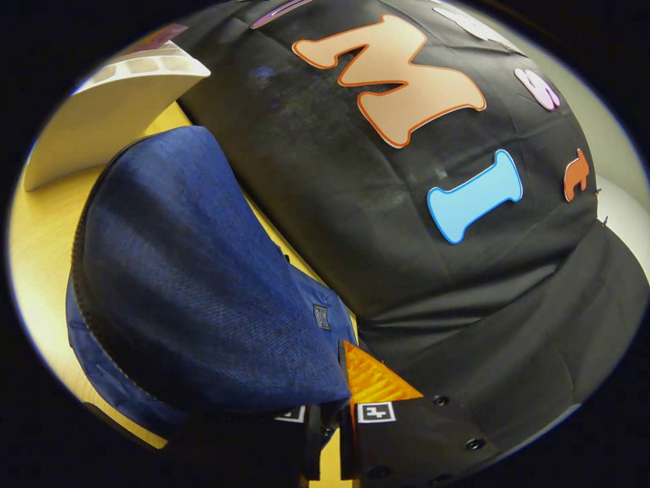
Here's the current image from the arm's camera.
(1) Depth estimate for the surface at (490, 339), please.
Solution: Maybe 526 mm.
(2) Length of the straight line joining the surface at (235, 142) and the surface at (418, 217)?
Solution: 462 mm or so.
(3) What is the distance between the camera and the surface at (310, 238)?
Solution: Looks like 505 mm.
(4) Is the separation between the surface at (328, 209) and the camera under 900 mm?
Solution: yes
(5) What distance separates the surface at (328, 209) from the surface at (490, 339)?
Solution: Approximately 742 mm.
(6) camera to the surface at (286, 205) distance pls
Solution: About 473 mm.
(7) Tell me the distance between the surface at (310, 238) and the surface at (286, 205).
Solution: Roughly 106 mm.
